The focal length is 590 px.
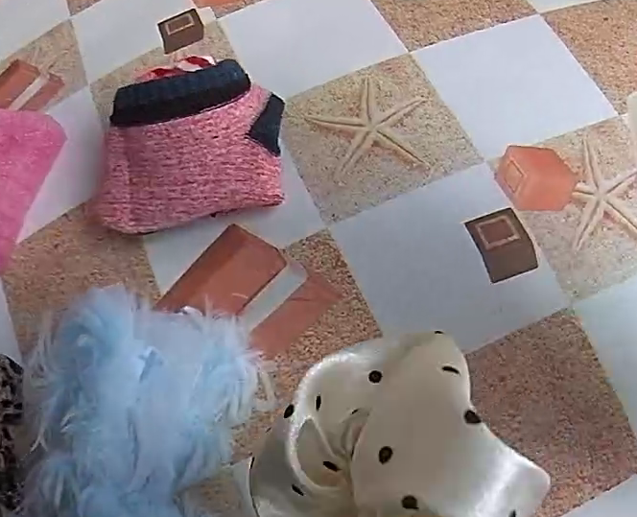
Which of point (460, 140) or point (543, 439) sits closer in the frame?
point (543, 439)

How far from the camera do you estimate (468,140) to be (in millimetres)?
224

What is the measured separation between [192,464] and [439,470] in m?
0.123

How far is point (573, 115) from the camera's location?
8.80 inches

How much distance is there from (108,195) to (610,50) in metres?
0.218

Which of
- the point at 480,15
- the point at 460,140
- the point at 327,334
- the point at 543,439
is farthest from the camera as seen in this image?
the point at 480,15

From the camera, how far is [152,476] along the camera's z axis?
16.4 centimetres

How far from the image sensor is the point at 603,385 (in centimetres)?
18.4

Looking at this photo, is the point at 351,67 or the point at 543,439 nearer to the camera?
the point at 543,439

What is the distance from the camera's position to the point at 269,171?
0.681 feet

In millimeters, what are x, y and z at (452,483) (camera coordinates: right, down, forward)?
(19, 31, 77)

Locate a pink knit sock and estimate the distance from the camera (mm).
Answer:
[196, 156], 197 mm

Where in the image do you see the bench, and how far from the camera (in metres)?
[463, 70], 0.237 metres

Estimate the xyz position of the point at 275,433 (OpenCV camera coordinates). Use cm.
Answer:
(-0.7, 2.9, 9.6)

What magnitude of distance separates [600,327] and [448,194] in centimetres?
7.3

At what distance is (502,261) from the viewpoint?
20.4 centimetres

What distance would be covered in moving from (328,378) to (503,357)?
11.3cm

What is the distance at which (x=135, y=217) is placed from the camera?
8.13 inches

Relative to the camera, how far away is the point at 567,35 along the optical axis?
0.240 m
